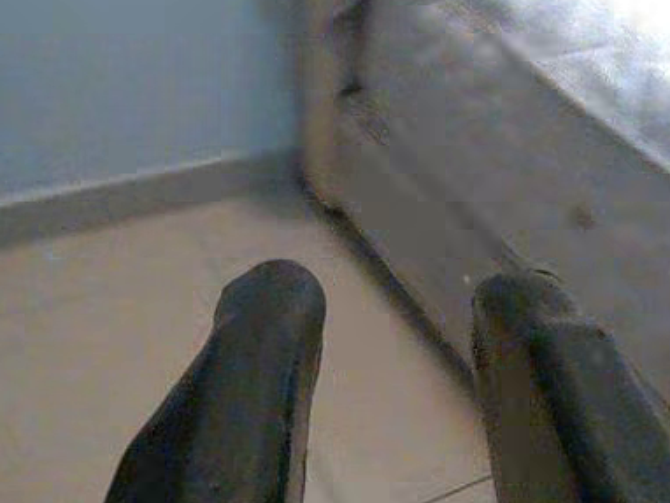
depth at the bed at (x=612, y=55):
67.9 cm
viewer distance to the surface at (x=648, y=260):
66.9 cm
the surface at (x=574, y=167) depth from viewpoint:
73.0 cm
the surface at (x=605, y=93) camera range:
67.9 cm
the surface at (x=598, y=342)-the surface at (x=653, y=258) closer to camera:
the surface at (x=598, y=342)
